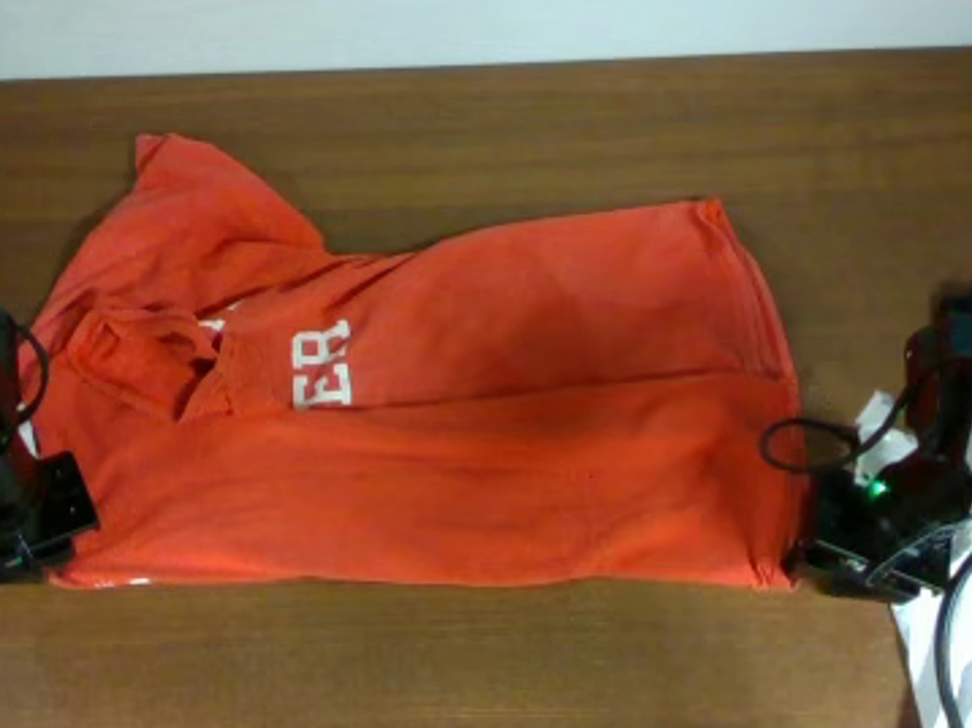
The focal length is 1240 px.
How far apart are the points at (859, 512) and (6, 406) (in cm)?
54.5
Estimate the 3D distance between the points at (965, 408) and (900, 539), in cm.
13.7
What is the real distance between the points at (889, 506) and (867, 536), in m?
0.032
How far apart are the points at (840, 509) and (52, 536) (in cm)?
53.2
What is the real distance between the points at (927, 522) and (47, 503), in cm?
57.4
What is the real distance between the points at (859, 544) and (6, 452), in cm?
55.2
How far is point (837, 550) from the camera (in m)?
0.827
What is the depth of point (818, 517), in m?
0.831
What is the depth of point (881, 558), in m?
0.829
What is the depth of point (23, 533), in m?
0.812
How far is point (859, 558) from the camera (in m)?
0.828
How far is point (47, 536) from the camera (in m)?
0.834
